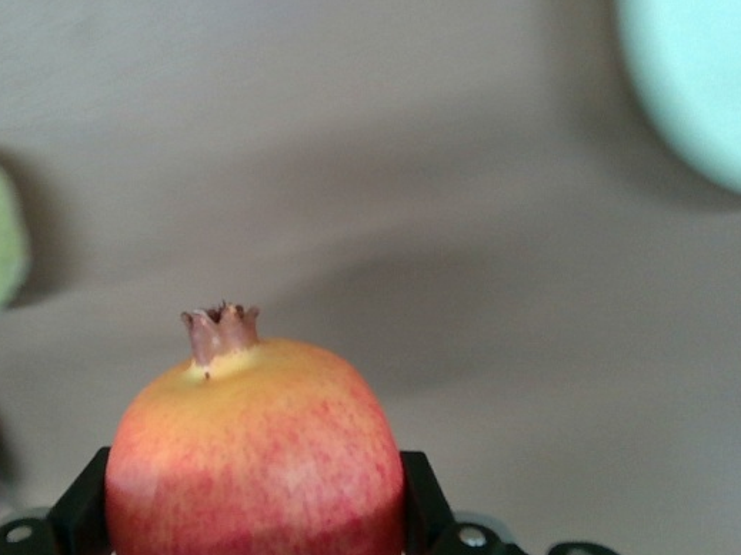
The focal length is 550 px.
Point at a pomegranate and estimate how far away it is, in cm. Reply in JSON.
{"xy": [253, 468], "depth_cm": 11.0}
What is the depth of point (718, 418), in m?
0.312
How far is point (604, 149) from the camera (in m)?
0.261
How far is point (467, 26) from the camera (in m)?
0.241
